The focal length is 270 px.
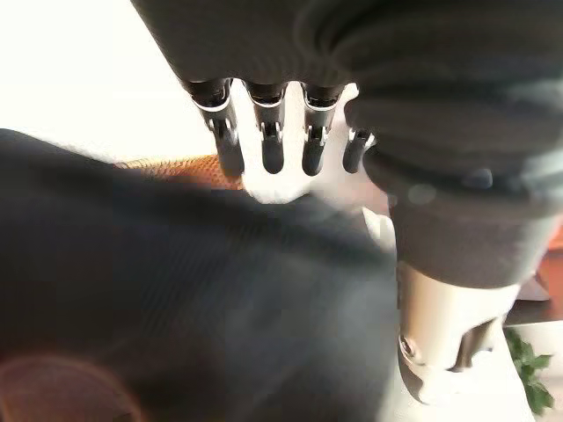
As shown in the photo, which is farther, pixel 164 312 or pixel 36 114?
pixel 36 114

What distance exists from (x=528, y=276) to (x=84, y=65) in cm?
65.7

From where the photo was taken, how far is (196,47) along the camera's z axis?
0.07 metres

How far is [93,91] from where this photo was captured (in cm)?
48.0

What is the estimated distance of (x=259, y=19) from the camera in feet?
0.19

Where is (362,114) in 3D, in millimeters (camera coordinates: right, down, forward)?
(17, -25, 62)

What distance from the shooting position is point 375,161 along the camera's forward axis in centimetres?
6.5

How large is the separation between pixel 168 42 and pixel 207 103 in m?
0.05

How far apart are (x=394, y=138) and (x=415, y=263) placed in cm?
3.4

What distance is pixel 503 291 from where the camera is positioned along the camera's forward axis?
0.207ft

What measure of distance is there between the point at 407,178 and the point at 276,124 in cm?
10.8

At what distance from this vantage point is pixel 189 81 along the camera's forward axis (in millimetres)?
89

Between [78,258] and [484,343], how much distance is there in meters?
0.16

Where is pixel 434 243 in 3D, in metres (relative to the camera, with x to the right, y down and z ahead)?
(0.035, 0.004, 0.066)

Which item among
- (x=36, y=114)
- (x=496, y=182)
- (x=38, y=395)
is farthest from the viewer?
(x=36, y=114)

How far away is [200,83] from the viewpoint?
9.7 centimetres

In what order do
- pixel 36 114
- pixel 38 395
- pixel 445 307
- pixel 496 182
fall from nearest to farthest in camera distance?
pixel 496 182 < pixel 445 307 < pixel 38 395 < pixel 36 114

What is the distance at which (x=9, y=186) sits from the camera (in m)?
0.13

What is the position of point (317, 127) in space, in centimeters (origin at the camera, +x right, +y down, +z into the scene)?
(1.6, -5.5, 15.0)

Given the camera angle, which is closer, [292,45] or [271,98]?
[292,45]

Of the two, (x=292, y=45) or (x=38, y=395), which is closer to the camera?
(x=292, y=45)

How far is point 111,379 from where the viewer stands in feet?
0.41

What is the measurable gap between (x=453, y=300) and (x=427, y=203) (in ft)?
0.09
